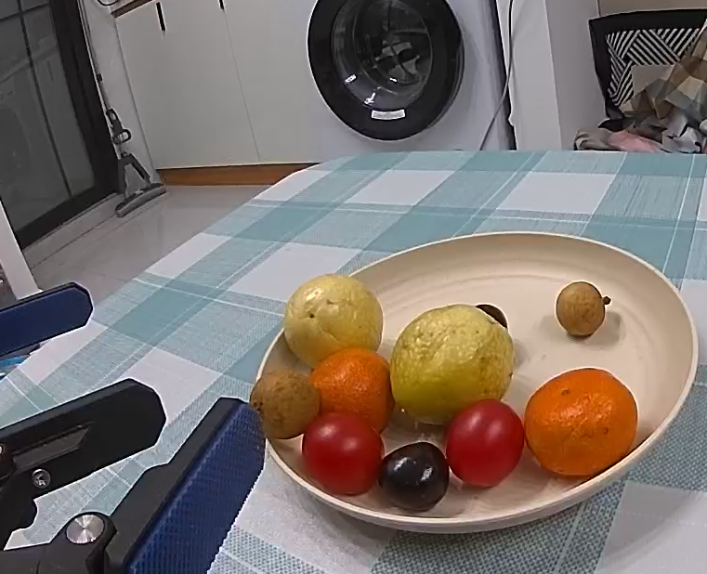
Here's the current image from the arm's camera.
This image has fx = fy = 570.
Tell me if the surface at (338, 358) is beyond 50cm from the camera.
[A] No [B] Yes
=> A
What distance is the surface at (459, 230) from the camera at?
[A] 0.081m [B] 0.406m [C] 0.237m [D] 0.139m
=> B
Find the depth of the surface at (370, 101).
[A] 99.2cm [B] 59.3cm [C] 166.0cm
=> C
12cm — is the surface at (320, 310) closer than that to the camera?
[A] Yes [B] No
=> B
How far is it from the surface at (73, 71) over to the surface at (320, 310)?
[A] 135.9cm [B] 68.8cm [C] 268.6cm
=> C
